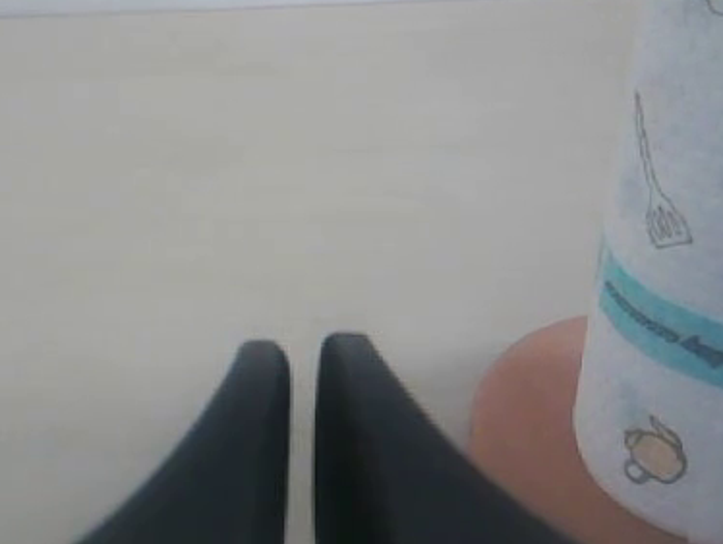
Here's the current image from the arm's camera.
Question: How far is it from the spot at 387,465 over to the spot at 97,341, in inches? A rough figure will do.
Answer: 12 in

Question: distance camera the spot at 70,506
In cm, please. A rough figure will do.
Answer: 32 cm

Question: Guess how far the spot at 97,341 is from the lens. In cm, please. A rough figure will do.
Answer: 38 cm

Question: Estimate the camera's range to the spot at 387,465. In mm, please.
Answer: 86 mm

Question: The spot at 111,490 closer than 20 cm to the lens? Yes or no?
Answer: no

